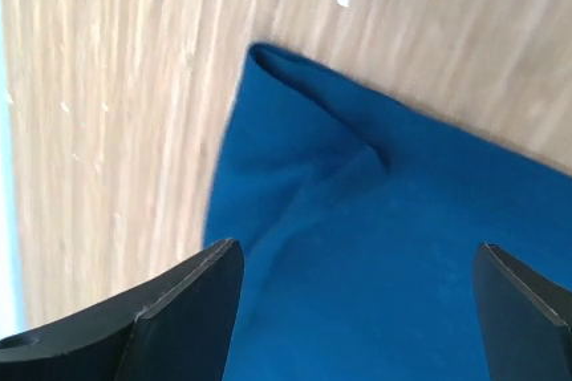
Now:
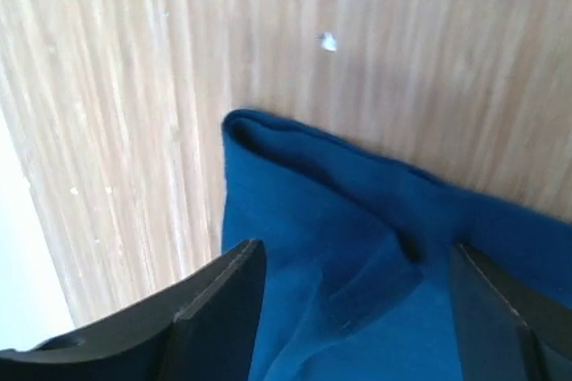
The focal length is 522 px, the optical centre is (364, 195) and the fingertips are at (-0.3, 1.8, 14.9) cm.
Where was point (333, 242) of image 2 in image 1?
[320, 152]
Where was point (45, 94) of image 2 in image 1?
[60, 14]
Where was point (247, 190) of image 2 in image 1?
[252, 108]
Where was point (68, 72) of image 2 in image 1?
out of view
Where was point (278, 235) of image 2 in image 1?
[272, 146]
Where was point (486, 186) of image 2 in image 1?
[441, 113]
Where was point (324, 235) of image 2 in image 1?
[313, 146]
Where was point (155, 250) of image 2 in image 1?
[139, 166]
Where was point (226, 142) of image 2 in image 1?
[242, 67]
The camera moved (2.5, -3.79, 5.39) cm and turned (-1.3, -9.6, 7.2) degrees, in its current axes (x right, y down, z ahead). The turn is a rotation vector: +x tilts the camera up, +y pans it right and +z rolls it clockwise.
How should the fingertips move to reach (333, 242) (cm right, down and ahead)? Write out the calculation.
In image 1: (320, 152)
Lens distortion: small
Corrected for the turn = (320, 152) rotated by (1.3, 9.6, -7.2) degrees = (402, 140)
Parallax in y = 140 - 242 = -102 px
Pixels from centre = 140 - 195 = -55 px
Depth = (focal length · move down - pixels from centre · move ahead) / parallax = (522 · (-3.79) - (-55) · 5.39) / (-102) = (-1978.38 - (-296.45)) / (-102) = -1681.93 / (-102) = 16.5 cm
Right of the camera = (x - centre x) · depth / focal length = (333 - 364) · 16.5 / 522 = -1.0 cm
Down from the camera = (y - centre y) · depth / focal length = (242 - 195) · 16.5 / 522 = 1.5 cm
From the fingertips = (right, down, depth) - fingertips = (-1.0, 1.5, 16.5) - (-0.3, 1.8, 14.9) = (-0.7, -0.3, 1.6) cm
Is that point where the fingertips would close? maybe
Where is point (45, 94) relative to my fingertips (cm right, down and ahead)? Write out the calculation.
In image 1: (60, 14)
Lens distortion: small
Corrected for the turn = (60, 14) rotated by (1.3, 9.6, -7.2) degrees = (147, 47)
Parallax in x = 147 - 45 = 102 px
Pixels from centre = 147 - 364 = -217 px
Depth = (focal length · move right - pixels from centre · move ahead) / parallax = (522 · 2.5 - (-217) · 5.39) / 102 = (1305 - (-1169.63)) / 102 = 2474.63 / 102 = 24.3 cm
Right of the camera ≈ -15.1 cm
Down from the camera ≈ -4.7 cm
From the fingertips = (right, down, depth) - fingertips = (-15.1, -4.7, 24.3) - (-0.3, 1.8, 14.9) = (-14.8, -6.5, 9.4) cm
Is that point where the fingertips would close? no
